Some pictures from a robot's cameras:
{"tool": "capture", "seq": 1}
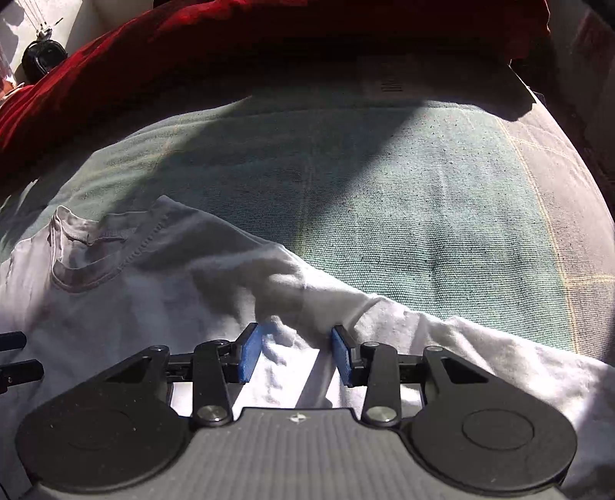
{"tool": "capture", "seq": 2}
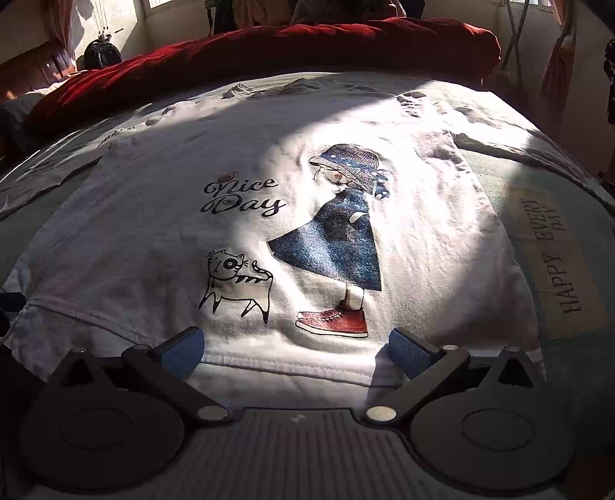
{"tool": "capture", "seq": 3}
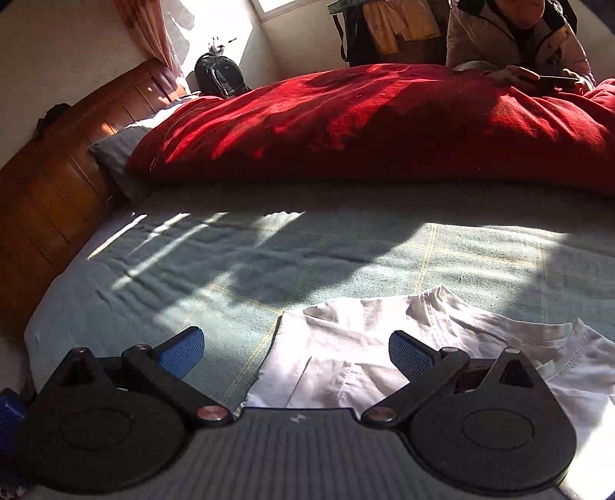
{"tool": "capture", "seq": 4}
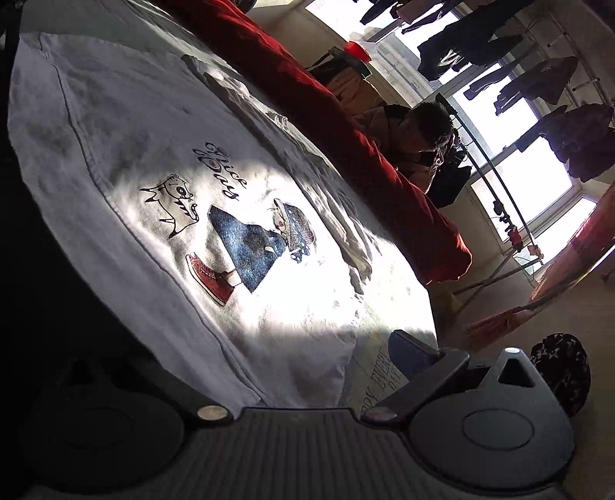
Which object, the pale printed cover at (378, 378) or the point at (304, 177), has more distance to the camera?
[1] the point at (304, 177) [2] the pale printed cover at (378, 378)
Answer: [1] the point at (304, 177)
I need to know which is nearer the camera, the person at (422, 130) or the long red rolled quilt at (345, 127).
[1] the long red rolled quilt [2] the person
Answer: [1] the long red rolled quilt
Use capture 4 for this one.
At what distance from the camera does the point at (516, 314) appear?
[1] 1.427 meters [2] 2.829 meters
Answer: [1] 1.427 meters
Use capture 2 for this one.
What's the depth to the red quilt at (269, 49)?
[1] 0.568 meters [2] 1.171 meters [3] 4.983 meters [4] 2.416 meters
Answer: [1] 0.568 meters
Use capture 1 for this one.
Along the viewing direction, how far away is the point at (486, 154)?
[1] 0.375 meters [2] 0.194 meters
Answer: [2] 0.194 meters
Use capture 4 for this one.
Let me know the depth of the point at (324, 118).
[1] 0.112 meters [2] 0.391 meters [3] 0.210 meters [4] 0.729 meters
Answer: [4] 0.729 meters
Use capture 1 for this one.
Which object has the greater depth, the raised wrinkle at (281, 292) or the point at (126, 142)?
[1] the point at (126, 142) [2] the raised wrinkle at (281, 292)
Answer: [1] the point at (126, 142)
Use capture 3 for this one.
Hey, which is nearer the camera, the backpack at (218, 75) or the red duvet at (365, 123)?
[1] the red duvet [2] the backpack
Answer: [1] the red duvet
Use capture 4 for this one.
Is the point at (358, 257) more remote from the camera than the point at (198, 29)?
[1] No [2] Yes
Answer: [1] No
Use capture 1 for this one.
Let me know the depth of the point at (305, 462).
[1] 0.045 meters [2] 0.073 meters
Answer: [1] 0.045 meters
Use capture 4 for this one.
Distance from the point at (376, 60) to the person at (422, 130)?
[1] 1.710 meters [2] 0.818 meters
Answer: [1] 1.710 meters
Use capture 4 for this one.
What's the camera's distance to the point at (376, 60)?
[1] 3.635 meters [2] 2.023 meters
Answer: [2] 2.023 meters
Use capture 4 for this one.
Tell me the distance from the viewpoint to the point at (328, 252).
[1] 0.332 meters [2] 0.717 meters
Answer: [1] 0.332 meters
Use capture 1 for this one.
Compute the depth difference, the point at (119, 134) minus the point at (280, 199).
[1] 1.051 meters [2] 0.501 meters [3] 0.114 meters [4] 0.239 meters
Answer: [3] 0.114 meters
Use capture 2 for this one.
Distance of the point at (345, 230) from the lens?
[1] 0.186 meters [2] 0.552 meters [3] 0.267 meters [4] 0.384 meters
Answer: [1] 0.186 meters
